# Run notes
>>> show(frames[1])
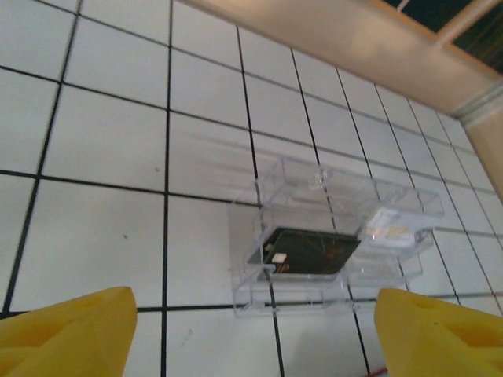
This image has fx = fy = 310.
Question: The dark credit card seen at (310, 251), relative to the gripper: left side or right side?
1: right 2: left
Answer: 1: right

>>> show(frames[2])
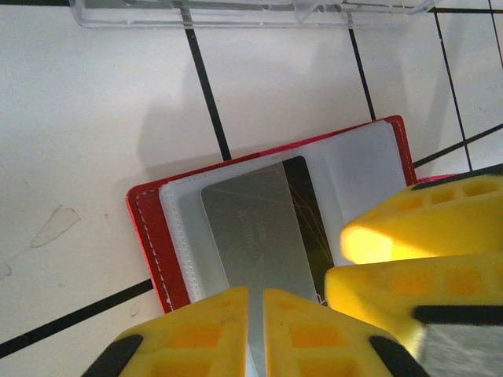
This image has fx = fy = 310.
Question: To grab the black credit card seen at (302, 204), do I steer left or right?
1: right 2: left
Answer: 1: right

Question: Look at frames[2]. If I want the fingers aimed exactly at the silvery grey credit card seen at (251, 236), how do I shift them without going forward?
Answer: 0.001m to the left / 0.004m up

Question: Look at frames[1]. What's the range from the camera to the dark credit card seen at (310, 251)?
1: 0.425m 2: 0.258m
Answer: 2: 0.258m

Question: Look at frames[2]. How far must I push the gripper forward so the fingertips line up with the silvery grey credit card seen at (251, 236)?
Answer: 0.029m

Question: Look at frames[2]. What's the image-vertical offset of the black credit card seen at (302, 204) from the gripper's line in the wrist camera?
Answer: 0.007m up

